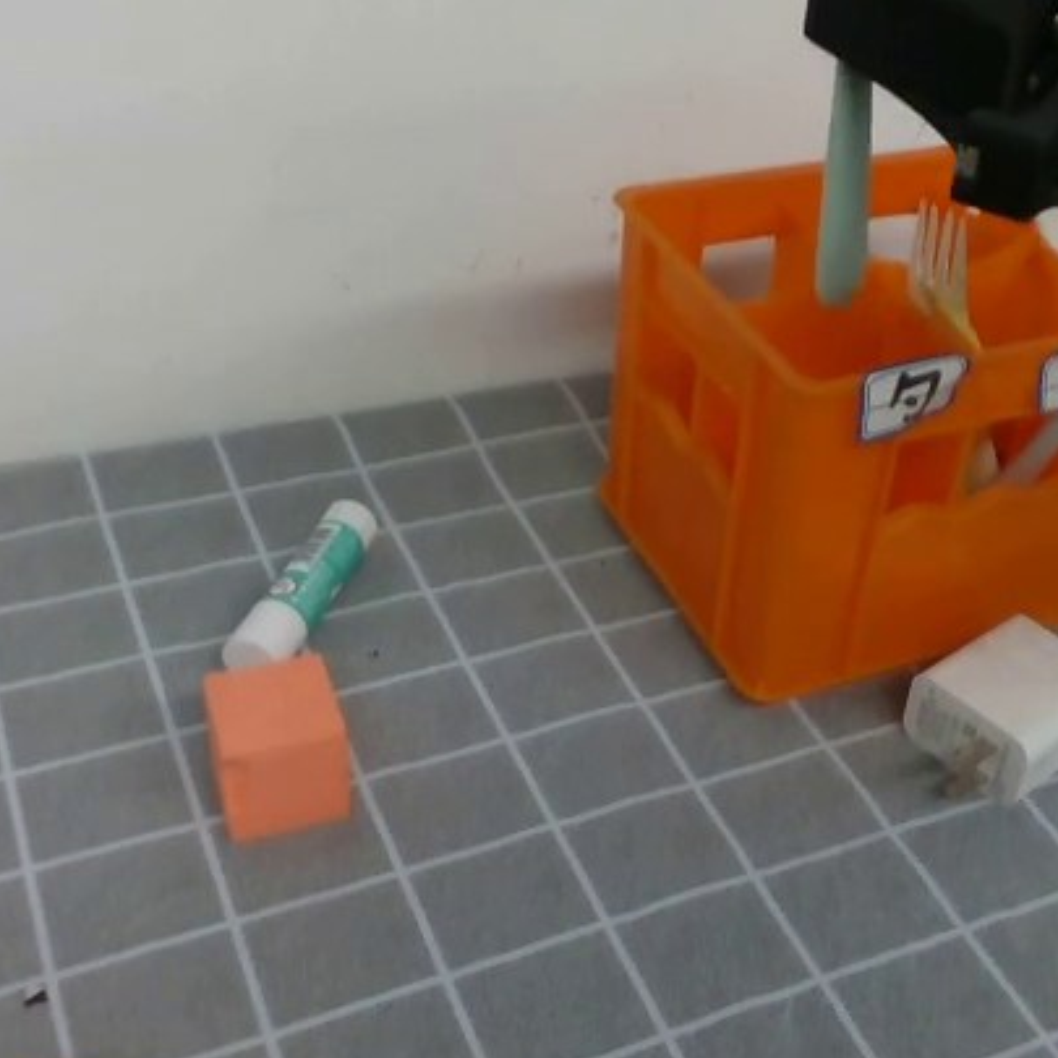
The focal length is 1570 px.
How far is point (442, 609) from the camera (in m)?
0.561
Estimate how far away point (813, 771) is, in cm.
50.9
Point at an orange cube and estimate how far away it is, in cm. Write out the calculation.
Location: (272, 714)
Endpoints: (264, 666), (294, 828)
Size in the image = √((294 − 264)² + (828 − 666)²) = 165 px
Physical size ≈ 5.0 cm
Distance from the camera = focal length × physical size / size in the image = 1570 × 5.0 / 165 = 47.6 cm
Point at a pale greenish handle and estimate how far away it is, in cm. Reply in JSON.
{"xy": [842, 171], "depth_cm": 44.4}
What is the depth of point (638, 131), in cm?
64.6
